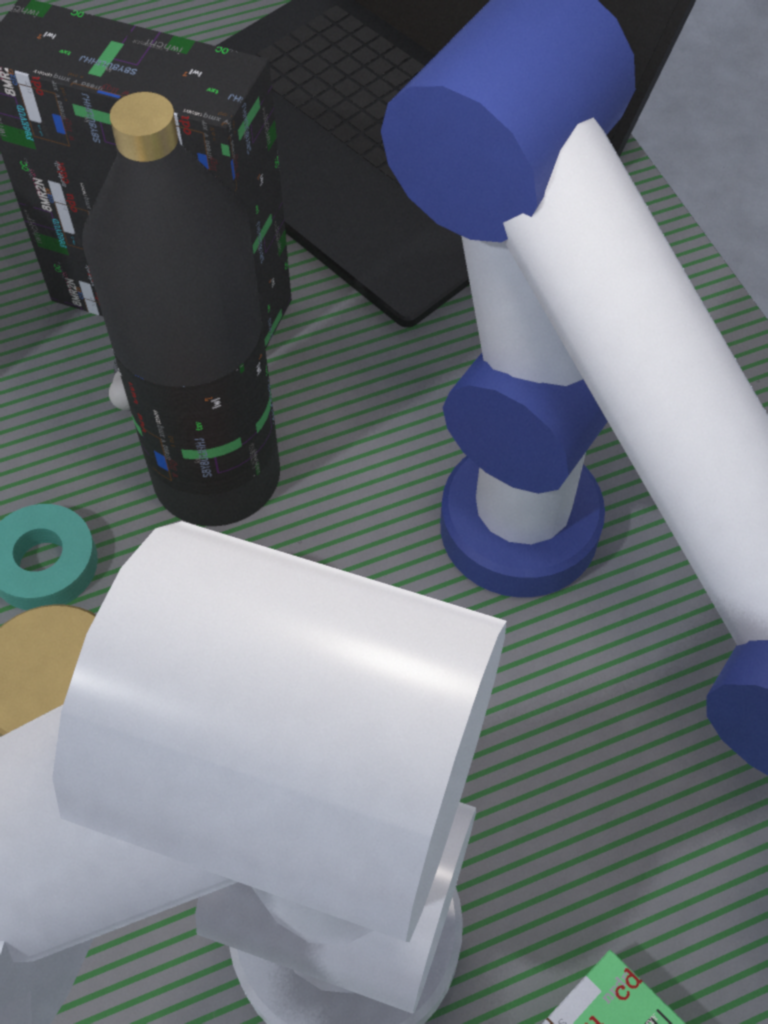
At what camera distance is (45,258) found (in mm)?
893

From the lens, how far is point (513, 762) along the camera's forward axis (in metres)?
0.75

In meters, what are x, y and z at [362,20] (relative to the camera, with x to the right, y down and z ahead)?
(-0.019, -0.426, 1.086)

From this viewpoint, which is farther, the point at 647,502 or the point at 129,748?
the point at 647,502

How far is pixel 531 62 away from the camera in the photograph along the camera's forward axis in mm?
522

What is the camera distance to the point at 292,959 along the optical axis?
21.90 inches

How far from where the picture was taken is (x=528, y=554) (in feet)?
2.58

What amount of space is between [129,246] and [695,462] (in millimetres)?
298

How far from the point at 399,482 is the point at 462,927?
29.7cm

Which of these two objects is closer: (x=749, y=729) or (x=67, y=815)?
(x=67, y=815)

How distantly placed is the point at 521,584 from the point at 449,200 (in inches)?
11.77

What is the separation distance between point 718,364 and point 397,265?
443 millimetres

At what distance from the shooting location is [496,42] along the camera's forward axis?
52.7cm

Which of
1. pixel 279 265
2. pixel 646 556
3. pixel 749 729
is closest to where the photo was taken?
pixel 749 729

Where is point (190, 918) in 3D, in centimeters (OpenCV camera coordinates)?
(-10.9, 22.9, 70.4)

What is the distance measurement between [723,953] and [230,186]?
20.81 inches

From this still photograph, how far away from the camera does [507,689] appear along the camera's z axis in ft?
2.55

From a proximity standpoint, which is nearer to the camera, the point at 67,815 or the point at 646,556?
the point at 67,815

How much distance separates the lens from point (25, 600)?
0.79 meters

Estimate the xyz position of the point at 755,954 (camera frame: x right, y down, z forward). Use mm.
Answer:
(206, 245, 695)

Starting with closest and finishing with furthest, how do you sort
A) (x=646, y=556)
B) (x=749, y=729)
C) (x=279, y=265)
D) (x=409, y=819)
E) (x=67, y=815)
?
(x=409, y=819) < (x=67, y=815) < (x=749, y=729) < (x=646, y=556) < (x=279, y=265)

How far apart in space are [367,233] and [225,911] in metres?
0.56

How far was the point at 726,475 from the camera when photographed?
1.744 feet
